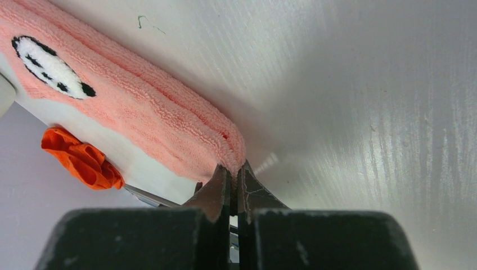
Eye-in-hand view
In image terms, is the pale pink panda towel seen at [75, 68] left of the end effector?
Yes

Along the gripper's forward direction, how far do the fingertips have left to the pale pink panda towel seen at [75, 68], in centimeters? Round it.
5cm

